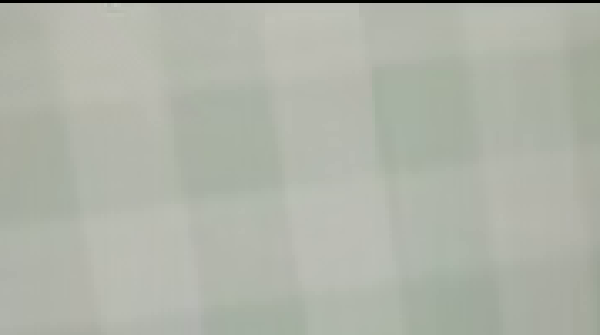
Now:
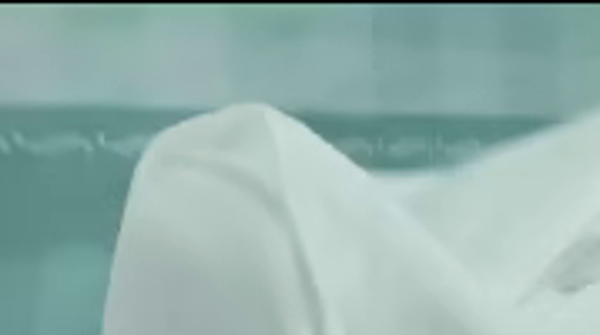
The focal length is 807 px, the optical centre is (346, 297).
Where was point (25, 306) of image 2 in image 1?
out of view
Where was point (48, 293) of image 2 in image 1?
out of view
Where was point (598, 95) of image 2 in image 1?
out of view
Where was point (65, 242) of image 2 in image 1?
out of view
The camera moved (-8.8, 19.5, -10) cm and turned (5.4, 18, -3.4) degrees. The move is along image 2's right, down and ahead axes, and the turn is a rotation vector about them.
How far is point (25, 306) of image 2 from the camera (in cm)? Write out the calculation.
Same point in image 1: out of view, so can't triangulate
Depth ≈ 34.1 cm
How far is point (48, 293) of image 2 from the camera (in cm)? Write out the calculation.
Same point in image 1: out of view, so can't triangulate
Depth ≈ 34.5 cm
